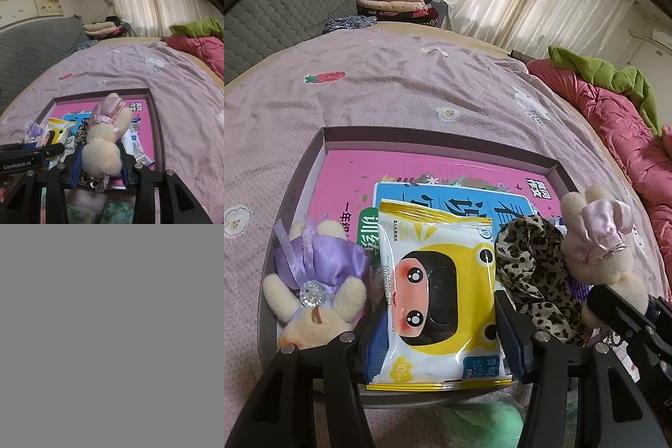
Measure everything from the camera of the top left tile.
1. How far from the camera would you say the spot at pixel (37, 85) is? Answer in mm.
approx. 486 mm
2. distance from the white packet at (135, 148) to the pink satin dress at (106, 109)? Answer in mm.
approx. 73 mm
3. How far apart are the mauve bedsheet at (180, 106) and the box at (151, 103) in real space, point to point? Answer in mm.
approx. 78 mm
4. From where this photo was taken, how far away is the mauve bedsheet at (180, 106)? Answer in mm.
approx. 222 mm
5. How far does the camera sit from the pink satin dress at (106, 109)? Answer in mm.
approx. 117 mm
